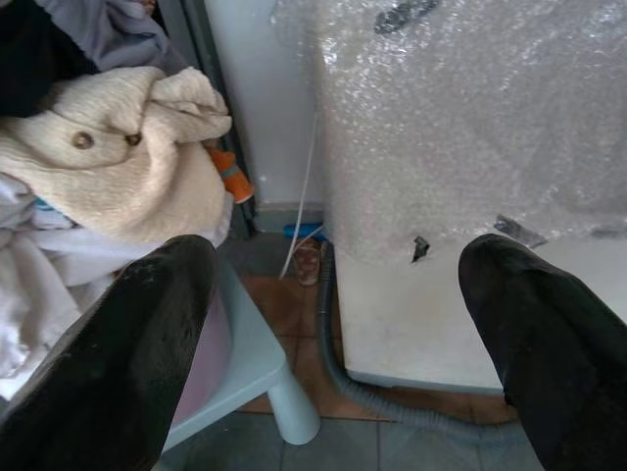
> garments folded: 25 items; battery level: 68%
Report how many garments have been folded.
25 items
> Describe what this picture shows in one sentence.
Two black gripper fingers reach over a tiled floor between a pile of clothes on the left and a white, box-shaped object partly covered in bubble wrap on the right.
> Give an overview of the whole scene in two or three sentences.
A heap of clothes, including a cream knitted garment with buttons, sits on the left near a pale blue plastic stool or table. On the right is a white box-shaped object partly covered in bubble wrap, with a grey corrugated hose running beside it. The floor has grey and reddish-brown tiles, and two black gripper fingers are in the foreground.
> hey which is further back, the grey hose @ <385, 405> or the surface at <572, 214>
The grey hose @ <385, 405> is farther.
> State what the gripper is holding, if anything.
Nothing between its fingers
